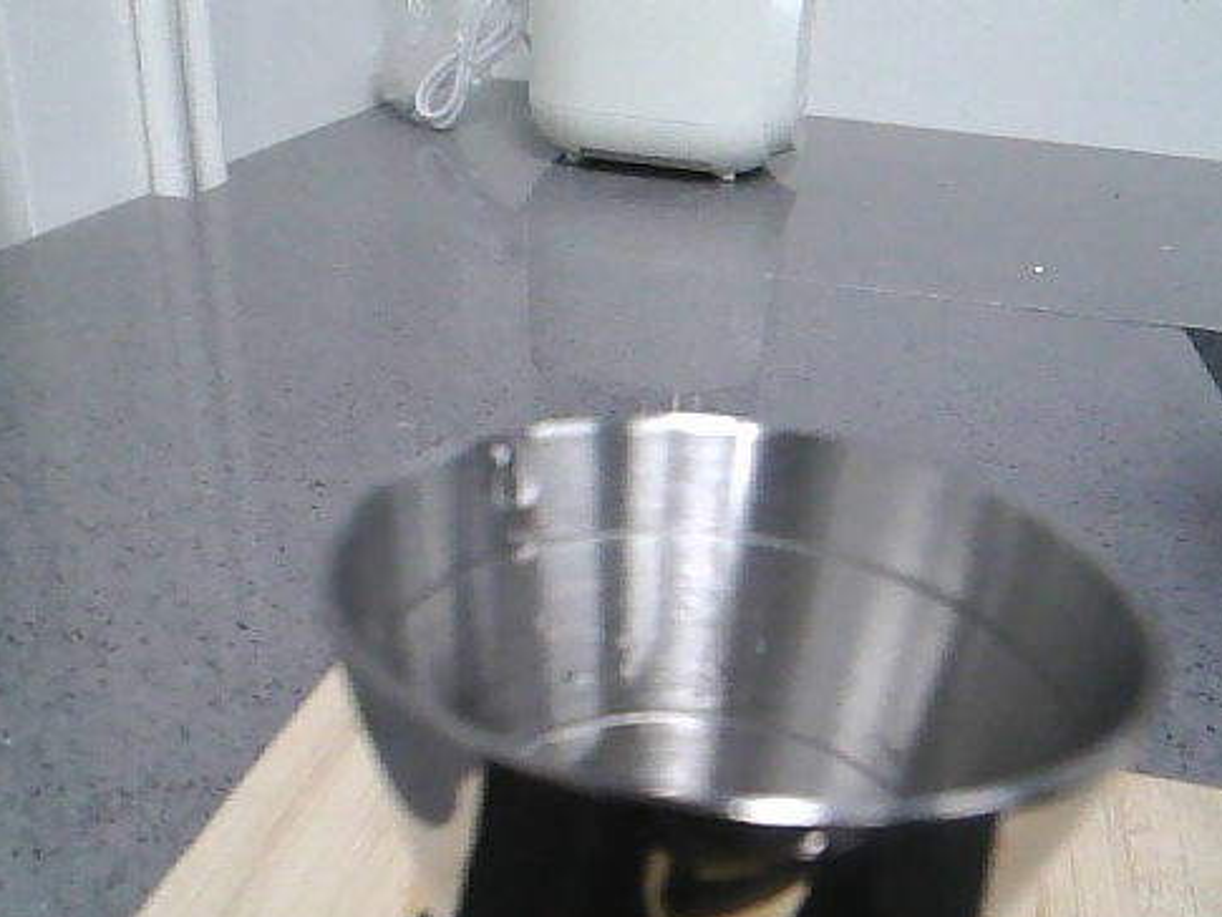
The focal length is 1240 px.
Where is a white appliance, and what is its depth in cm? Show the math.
Pixel: (638, 81)
Endpoints: (530, 89), (805, 89)
Apparent size = 805 - 530 = 275 px
True size ≈ 20.6 cm
Depth = focal length × true size / apparent size = 1240 × 20.6 / 275 = 92.9 cm
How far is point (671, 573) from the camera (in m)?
0.11
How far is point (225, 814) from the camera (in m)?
0.27
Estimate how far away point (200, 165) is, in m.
0.79
